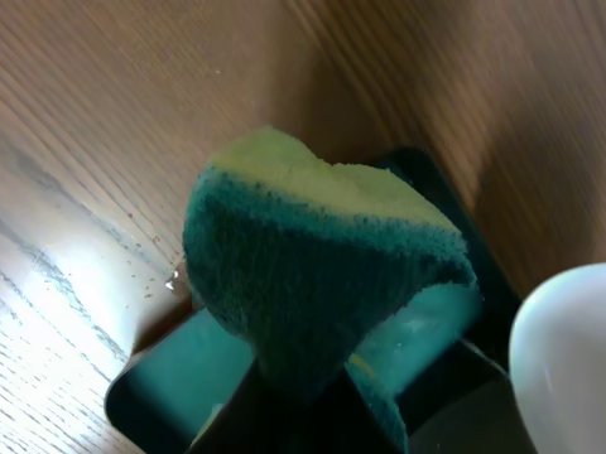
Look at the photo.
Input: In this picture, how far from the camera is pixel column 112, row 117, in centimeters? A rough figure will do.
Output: 26 centimeters
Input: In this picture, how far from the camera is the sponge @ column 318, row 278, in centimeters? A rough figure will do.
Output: 7 centimeters
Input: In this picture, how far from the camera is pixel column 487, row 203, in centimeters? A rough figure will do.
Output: 35 centimeters
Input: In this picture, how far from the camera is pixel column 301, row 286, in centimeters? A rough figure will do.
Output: 7 centimeters
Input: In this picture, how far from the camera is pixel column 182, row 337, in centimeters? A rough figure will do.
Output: 29 centimeters
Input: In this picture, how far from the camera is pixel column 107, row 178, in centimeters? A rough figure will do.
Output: 27 centimeters
